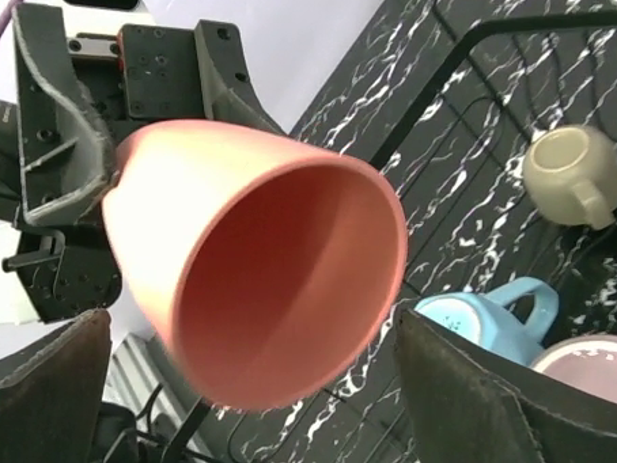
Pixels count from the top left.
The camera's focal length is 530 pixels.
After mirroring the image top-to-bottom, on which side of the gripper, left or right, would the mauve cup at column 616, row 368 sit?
right
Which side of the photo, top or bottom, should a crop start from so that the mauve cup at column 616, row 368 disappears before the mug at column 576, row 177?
bottom
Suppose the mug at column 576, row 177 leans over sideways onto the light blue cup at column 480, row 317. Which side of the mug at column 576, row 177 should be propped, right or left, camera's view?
left
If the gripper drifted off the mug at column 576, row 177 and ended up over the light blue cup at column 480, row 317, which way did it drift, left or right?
left
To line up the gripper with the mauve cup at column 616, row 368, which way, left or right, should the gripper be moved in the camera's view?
right
